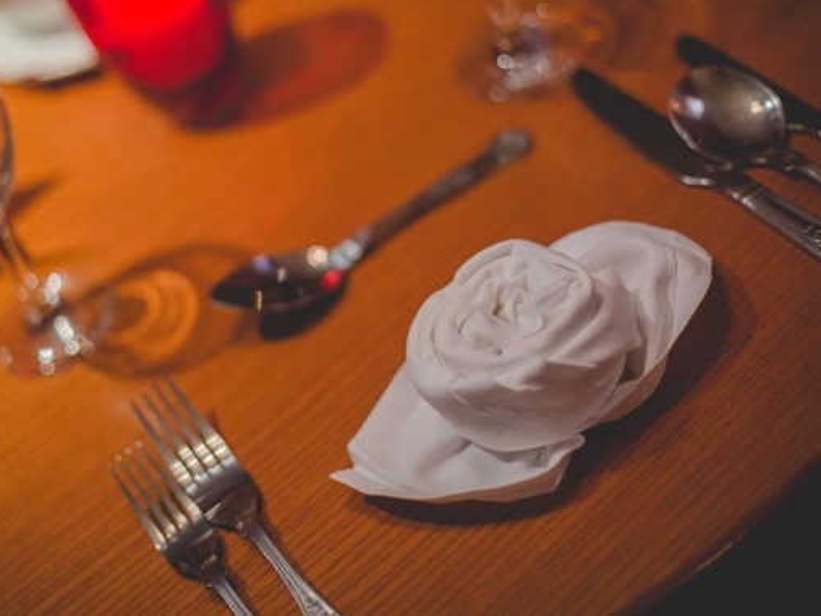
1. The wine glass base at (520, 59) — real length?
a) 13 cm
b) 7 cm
b
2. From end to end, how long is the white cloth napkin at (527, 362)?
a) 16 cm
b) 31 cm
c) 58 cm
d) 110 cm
a
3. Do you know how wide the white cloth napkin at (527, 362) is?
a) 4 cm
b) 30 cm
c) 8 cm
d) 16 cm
c
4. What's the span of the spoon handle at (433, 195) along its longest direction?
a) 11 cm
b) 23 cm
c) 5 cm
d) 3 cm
a
